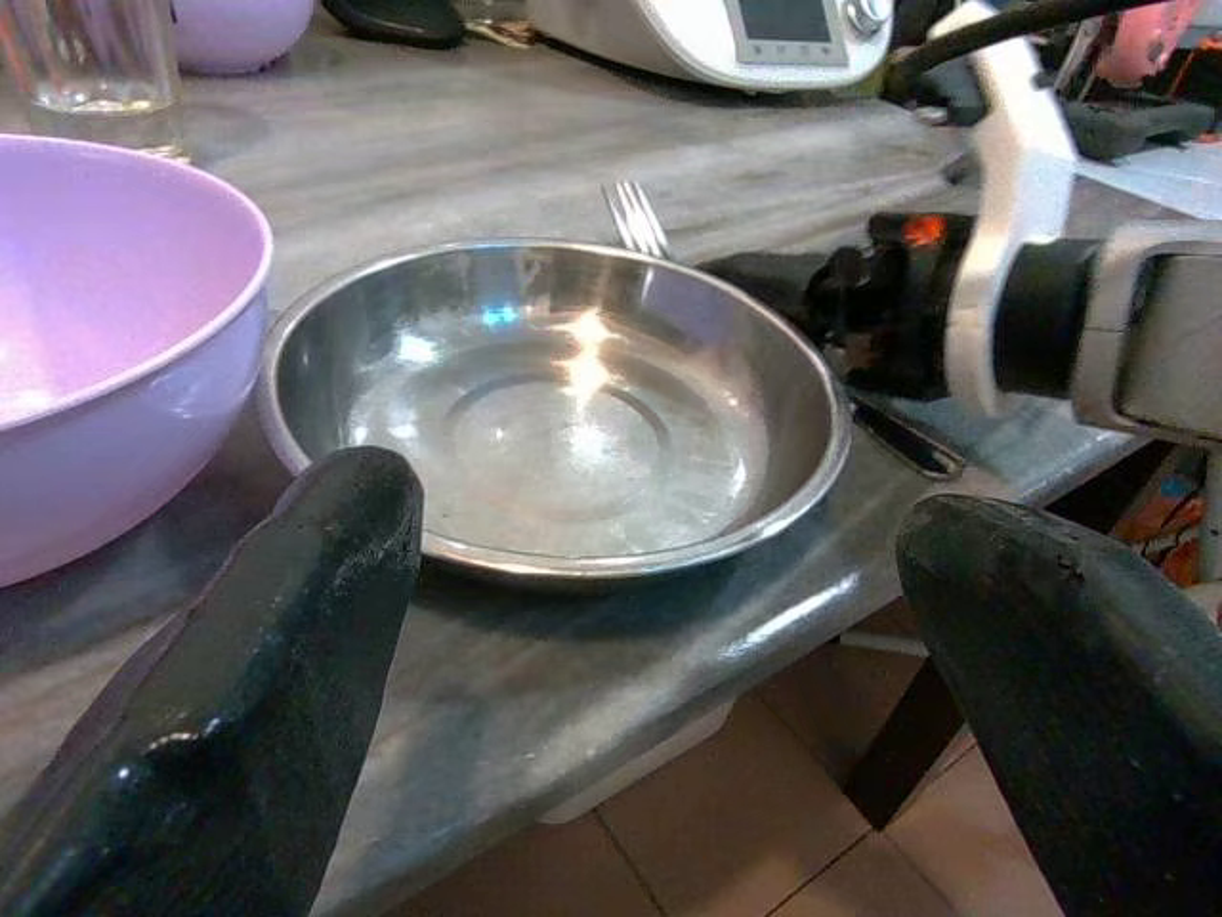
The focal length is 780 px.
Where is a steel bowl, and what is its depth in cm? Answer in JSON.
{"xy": [604, 415], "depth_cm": 24.3}
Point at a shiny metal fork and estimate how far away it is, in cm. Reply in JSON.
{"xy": [638, 228], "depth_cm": 36.5}
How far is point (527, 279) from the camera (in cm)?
26.3
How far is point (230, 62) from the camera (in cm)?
47.1
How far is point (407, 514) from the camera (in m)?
0.095
